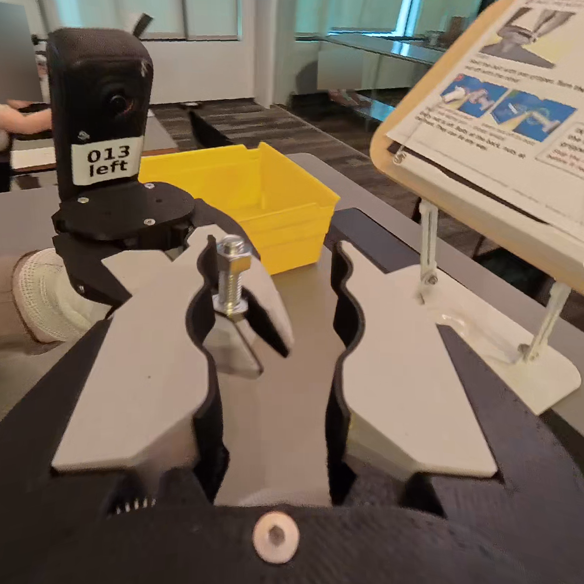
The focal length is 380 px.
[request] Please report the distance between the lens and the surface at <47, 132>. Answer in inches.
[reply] From the lens, the surface at <47, 132> is about 74.9in away.
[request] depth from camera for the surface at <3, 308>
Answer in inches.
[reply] Measured from the camera, the surface at <3, 308> is 10.6in away.
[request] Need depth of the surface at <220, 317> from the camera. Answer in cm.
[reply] The z-distance from the camera to the surface at <220, 317> is 15.7cm.
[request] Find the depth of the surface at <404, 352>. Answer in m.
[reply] In this image, the depth of the surface at <404, 352> is roughly 0.086m.
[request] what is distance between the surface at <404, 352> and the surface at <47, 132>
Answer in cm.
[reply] The actual distance between the surface at <404, 352> and the surface at <47, 132> is close to 241.3cm.
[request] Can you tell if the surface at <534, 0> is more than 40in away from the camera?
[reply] no
